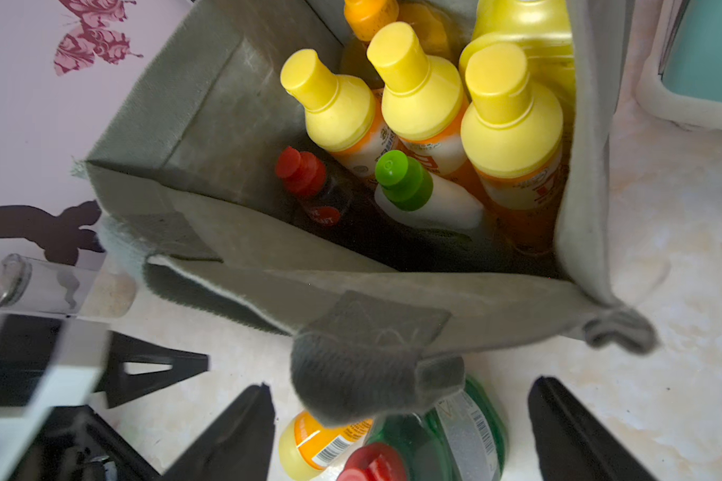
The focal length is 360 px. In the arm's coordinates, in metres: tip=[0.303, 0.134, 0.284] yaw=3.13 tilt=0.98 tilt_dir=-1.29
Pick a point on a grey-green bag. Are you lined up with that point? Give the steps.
Grey-green bag: at (197, 228)
Where the gripper would land if lowered straight down: (404, 403)
Gap right in the picture ≈ -0.106 m
Gap up in the picture ≈ 0.065 m
Picture right, in the arm's axes = (cos(yaw), sin(yaw)) = (cos(3.13), sin(3.13)) = (-1.000, 0.012)
Picture up, in the arm's axes = (-sin(yaw), cos(yaw)) = (-0.012, -1.000)
Move = gap right × picture right + gap up × picture up = -0.106 × (-1.000, 0.012) + 0.065 × (-0.012, -1.000) = (0.105, -0.066) m
Goal = tip + move = (0.303, 0.134) + (0.105, -0.066) = (0.408, 0.068) m
Distance to move = √(0.105² + (-0.066)²) = 0.124 m
Lined up (within 0.02 m)? 0.124 ≥ 0.02, so no
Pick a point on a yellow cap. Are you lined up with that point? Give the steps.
Yellow cap: at (338, 100)
Where the gripper would land if lowered straight down: (404, 403)
Gap right in the picture ≈ -0.072 m
Gap up in the picture ≈ 0.164 m
Picture right, in the arm's axes = (cos(yaw), sin(yaw)) = (cos(3.13), sin(3.13)) = (-1.000, 0.012)
Picture up, in the arm's axes = (-sin(yaw), cos(yaw)) = (-0.012, -1.000)
Move = gap right × picture right + gap up × picture up = -0.072 × (-1.000, 0.012) + 0.164 × (-0.012, -1.000) = (0.070, -0.165) m
Goal = tip + move = (0.303, 0.134) + (0.070, -0.165) = (0.373, -0.031) m
Distance to move = √(0.070² + (-0.165)²) = 0.179 m
Lined up (within 0.02 m)? 0.179 ≥ 0.02, so no
